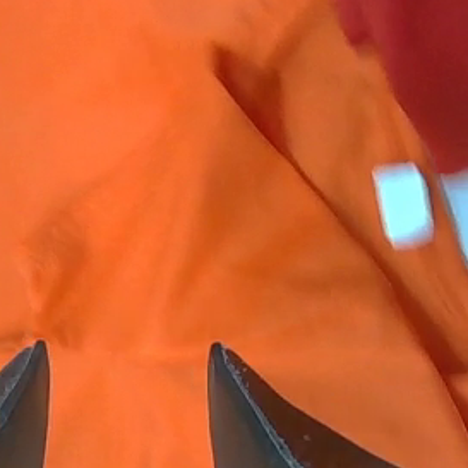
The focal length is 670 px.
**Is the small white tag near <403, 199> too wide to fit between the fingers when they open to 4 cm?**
no

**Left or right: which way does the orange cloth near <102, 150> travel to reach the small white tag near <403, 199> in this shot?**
right

